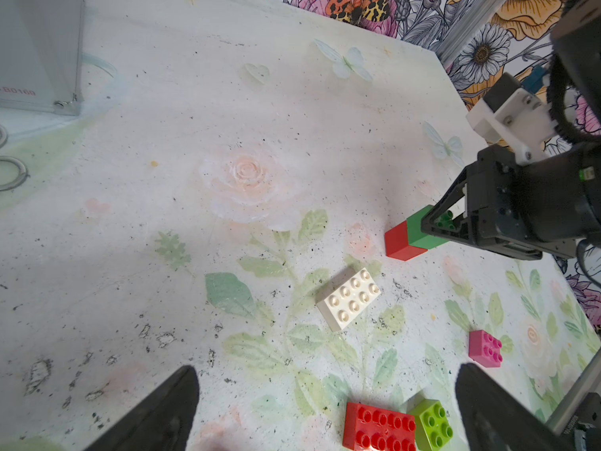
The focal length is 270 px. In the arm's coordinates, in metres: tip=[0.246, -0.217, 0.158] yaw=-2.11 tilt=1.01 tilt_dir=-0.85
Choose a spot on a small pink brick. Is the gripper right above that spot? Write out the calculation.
Small pink brick: at (486, 346)
Going straight down, the gripper lands at: (249, 378)
Offset right in the image ~ 0.280 m
Offset up in the image ~ 0.031 m
Image right, in the arm's axes = (cos(yaw), sin(yaw)) = (cos(-2.11), sin(-2.11)) = (-0.513, -0.858)
Image up, in the arm's axes = (-sin(yaw), cos(yaw)) = (0.858, -0.513)
Move = offset right * image right + offset up * image up = 0.280 * (-0.513, -0.858) + 0.031 * (0.858, -0.513) = (-0.117, -0.256) m
New position = tip + move = (0.246, -0.217) + (-0.117, -0.256) = (0.129, -0.473) m
Length of the move = sqrt((-0.117)**2 + (-0.256)**2) = 0.281 m
Lined up (within 0.02 m)? 0.281 >= 0.02, so no
